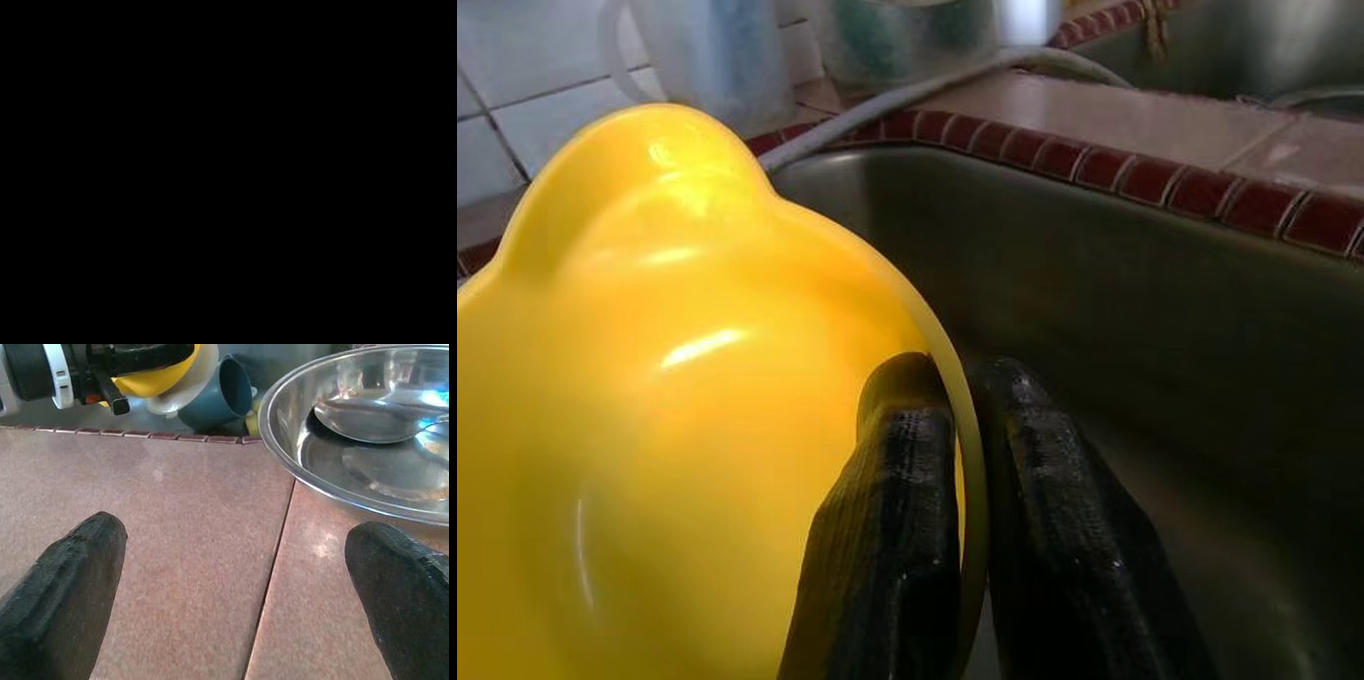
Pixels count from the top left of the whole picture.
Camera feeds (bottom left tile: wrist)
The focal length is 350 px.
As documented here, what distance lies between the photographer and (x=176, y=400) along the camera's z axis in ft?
0.99

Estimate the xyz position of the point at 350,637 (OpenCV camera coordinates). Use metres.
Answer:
(0.044, 0.044, 0.121)

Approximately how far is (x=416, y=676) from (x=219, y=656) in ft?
0.22

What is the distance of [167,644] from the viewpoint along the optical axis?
0.13 meters

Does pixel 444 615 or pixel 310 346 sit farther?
pixel 310 346

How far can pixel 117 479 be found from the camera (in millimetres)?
204

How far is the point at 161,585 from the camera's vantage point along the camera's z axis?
0.482 feet

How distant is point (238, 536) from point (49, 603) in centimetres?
10.9

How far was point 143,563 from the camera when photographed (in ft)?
0.51

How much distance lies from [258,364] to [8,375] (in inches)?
14.09

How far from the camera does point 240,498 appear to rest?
0.584ft

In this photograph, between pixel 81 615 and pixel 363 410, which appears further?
pixel 363 410

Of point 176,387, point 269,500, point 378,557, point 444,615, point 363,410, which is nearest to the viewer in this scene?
point 444,615

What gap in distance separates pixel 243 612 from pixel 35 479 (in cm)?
16.3

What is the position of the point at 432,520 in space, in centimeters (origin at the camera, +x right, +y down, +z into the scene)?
(7.3, 0.3, 12.4)

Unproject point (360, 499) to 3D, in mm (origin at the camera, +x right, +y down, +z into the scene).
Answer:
(51, -5, 132)

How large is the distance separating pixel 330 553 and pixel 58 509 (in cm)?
14.8

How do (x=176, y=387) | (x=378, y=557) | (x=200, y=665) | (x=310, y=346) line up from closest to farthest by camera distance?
(x=378, y=557) → (x=200, y=665) → (x=176, y=387) → (x=310, y=346)

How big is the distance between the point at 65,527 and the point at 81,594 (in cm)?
12.6

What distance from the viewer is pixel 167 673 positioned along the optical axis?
0.12 m

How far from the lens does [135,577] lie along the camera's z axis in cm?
15.1

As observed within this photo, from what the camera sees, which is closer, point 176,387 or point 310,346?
point 176,387

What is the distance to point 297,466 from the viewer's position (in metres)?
0.15
